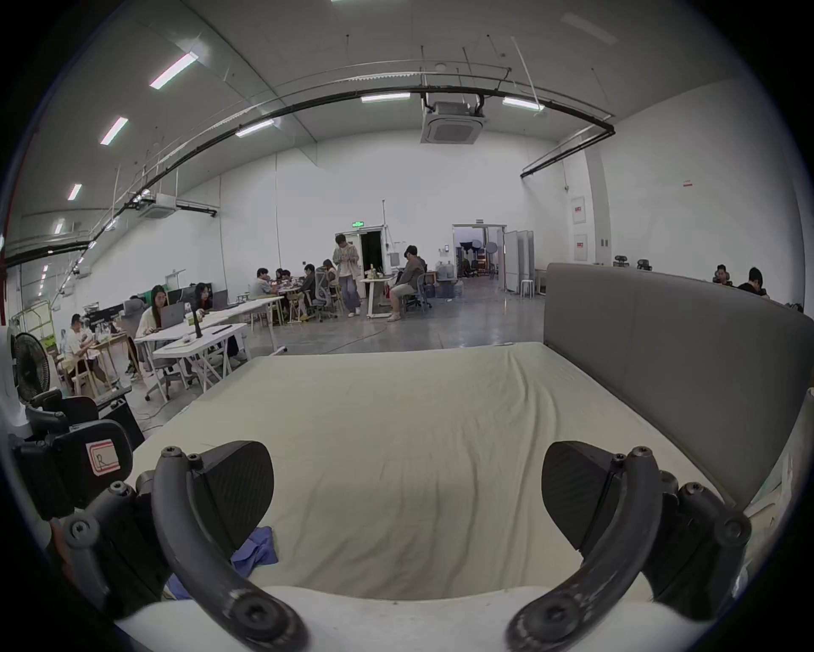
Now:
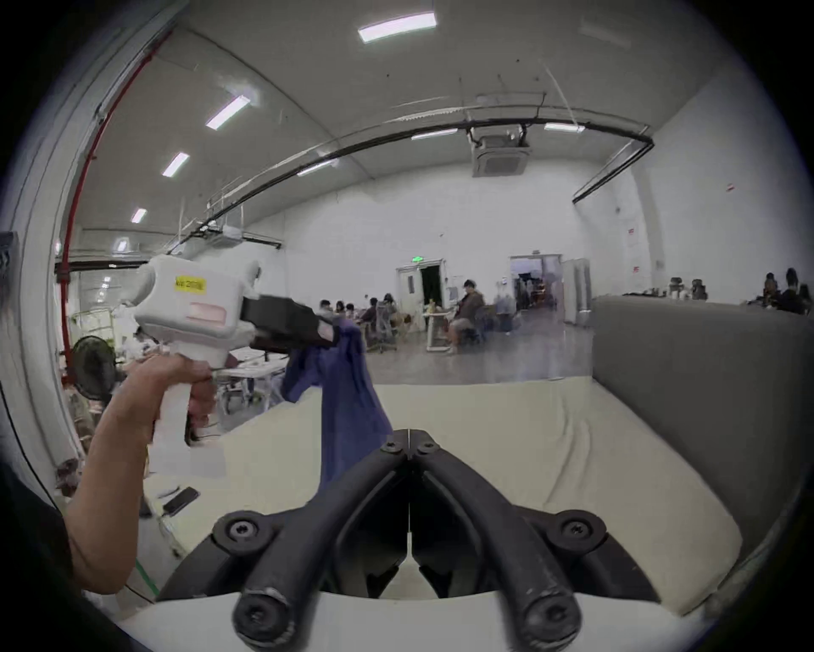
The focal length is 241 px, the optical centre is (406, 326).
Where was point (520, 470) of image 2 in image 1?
[489, 444]
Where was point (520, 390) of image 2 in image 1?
[473, 356]
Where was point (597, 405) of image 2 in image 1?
[556, 371]
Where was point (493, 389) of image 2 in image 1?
[443, 355]
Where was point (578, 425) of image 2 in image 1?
[540, 392]
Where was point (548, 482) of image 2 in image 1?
[523, 456]
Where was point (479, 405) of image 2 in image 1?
[431, 374]
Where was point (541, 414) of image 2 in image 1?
[499, 382]
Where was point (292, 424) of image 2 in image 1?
[228, 409]
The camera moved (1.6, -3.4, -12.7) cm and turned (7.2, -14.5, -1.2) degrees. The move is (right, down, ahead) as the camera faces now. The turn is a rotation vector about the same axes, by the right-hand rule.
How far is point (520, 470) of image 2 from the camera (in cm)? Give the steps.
Match in image 1: (489, 444)
Lens distortion: too large to triangulate
Depth by eye ~ 62.8 cm
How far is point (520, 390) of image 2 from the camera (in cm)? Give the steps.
Match in image 1: (473, 356)
Lens distortion: too large to triangulate
Depth by eye ~ 127.6 cm
